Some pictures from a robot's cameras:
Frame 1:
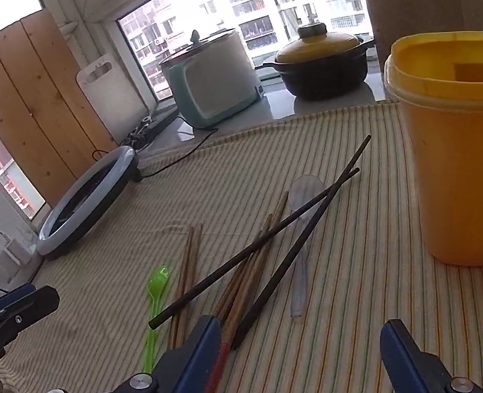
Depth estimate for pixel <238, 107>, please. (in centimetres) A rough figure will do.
roughly 58 centimeters
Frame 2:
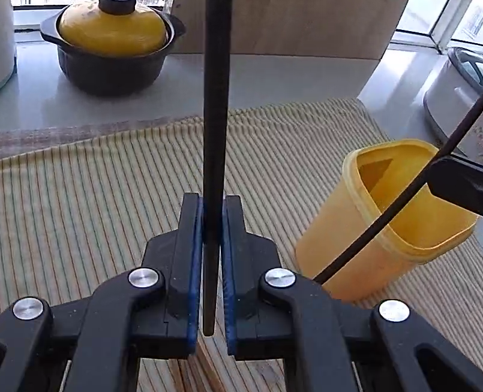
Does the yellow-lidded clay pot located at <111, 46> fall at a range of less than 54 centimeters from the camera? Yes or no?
yes
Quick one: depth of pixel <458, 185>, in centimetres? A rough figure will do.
roughly 14 centimeters
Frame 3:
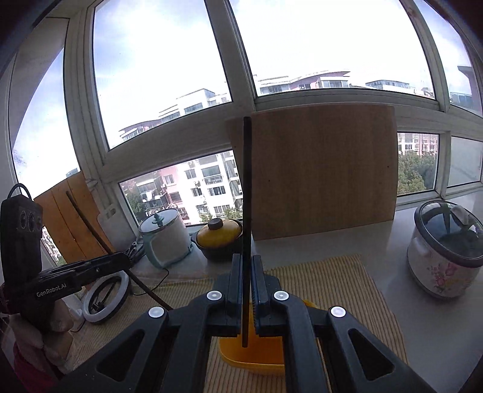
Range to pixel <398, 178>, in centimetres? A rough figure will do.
roughly 58 centimeters
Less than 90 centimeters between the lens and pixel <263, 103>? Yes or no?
yes
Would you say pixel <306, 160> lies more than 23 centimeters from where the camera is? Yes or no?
yes
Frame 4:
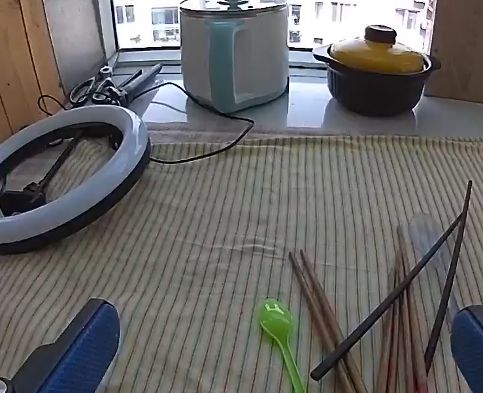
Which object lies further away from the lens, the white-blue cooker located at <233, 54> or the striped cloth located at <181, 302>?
the white-blue cooker
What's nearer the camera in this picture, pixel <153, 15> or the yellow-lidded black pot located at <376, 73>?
the yellow-lidded black pot located at <376, 73>
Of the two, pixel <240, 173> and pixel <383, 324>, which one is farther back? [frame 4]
pixel <240, 173>
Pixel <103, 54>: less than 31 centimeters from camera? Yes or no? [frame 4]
no
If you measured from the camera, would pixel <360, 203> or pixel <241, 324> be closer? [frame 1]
pixel <241, 324>
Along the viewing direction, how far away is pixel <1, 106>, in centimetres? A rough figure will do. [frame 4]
roughly 49 centimeters
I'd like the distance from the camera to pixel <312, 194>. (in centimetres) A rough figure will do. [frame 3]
roughly 56 centimeters
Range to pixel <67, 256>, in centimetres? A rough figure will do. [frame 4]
roughly 36 centimeters
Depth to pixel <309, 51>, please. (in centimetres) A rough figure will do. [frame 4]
roughly 73 centimeters
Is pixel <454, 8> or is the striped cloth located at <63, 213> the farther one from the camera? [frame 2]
pixel <454, 8>
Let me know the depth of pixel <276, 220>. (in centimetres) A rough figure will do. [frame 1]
roughly 30 centimeters
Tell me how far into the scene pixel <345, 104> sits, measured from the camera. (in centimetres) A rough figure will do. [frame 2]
roughly 61 centimeters
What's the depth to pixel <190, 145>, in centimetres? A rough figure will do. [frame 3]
roughly 57 centimeters
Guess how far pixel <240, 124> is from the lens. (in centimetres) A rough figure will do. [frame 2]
roughly 49 centimeters
